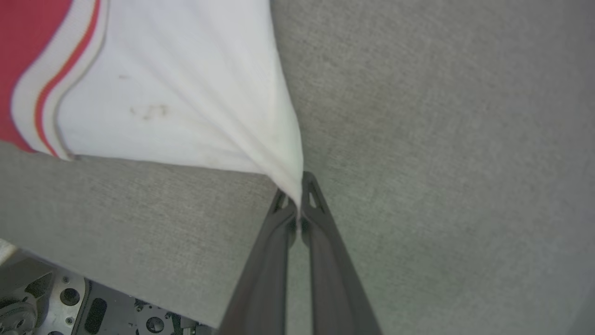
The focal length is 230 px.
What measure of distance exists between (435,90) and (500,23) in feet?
0.18

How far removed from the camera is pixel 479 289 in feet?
0.44

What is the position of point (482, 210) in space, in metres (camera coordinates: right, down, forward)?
(0.109, 0.027, 0.130)

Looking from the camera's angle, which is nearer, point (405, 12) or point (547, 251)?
point (405, 12)

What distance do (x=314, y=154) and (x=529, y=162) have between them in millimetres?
131

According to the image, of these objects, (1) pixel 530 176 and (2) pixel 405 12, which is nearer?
(2) pixel 405 12

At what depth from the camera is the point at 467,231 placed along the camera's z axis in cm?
13.1

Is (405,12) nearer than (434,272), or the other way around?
(405,12)

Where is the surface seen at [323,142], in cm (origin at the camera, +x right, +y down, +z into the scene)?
(1.4, -1.2, 11.8)

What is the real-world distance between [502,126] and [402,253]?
92mm

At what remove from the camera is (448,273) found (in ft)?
0.43

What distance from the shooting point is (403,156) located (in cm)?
12.3

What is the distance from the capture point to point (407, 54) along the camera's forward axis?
113 millimetres

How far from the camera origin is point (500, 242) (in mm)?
134

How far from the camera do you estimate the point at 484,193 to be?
0.424ft

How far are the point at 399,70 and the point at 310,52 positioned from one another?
0.152ft

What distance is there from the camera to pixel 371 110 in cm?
11.7

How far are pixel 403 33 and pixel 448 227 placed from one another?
109 mm

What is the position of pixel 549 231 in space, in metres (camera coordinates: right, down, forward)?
(0.161, 0.043, 0.136)

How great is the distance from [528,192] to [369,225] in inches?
4.05

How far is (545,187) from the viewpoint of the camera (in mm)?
133
